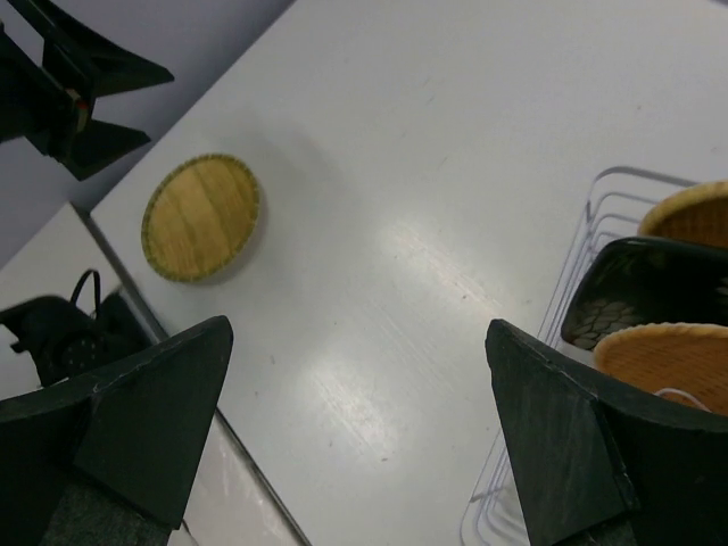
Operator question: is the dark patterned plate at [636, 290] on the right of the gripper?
yes

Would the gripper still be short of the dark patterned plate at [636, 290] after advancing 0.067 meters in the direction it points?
yes

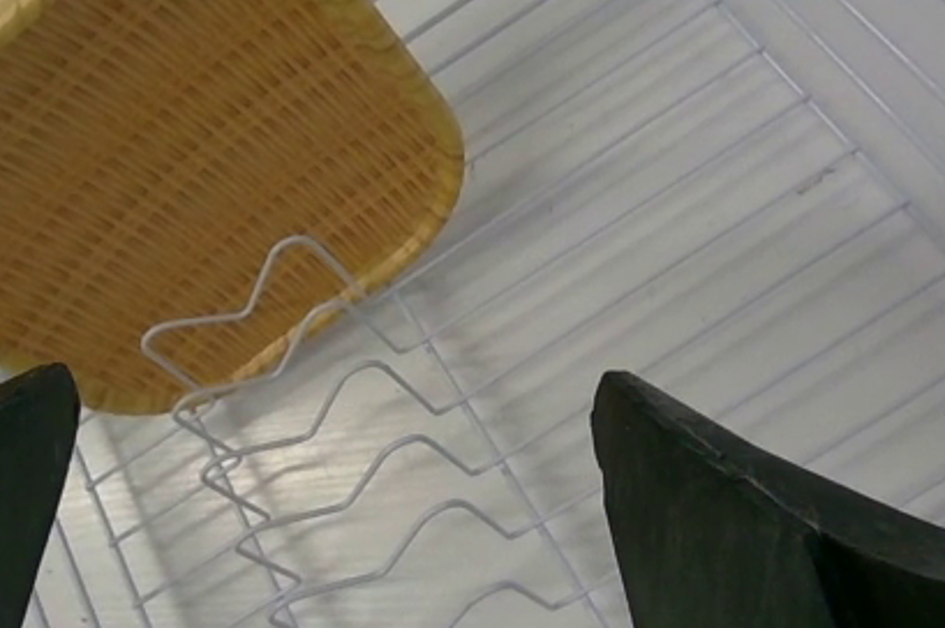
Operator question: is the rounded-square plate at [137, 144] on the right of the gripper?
no

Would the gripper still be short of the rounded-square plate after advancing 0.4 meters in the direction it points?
no

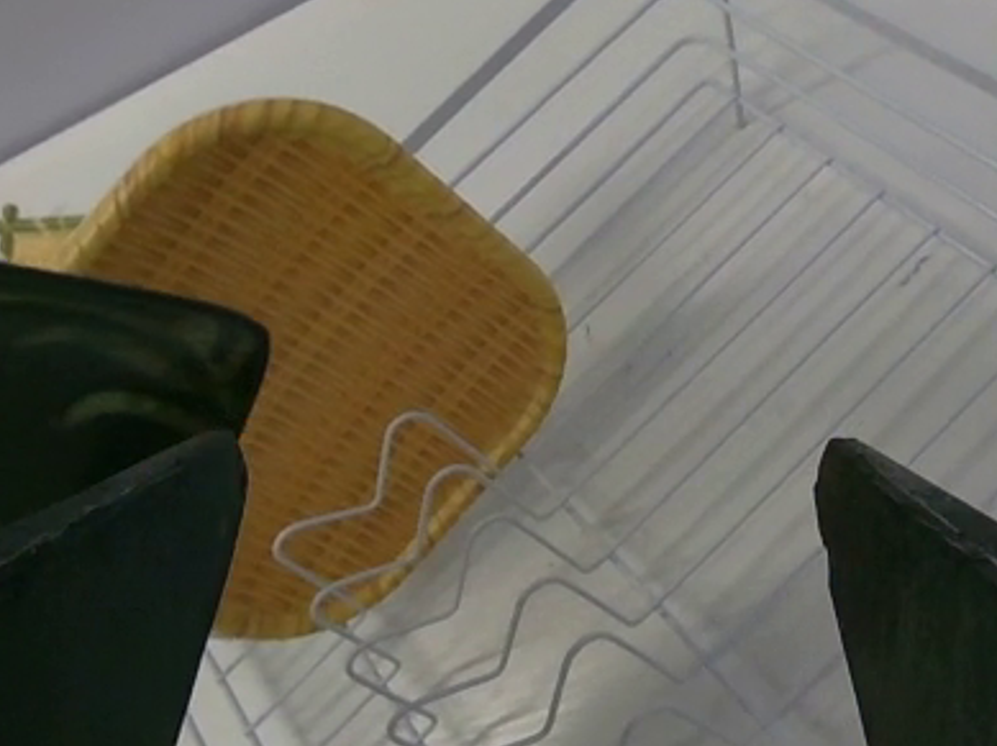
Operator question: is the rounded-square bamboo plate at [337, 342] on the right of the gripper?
no

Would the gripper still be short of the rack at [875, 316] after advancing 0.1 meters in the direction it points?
yes

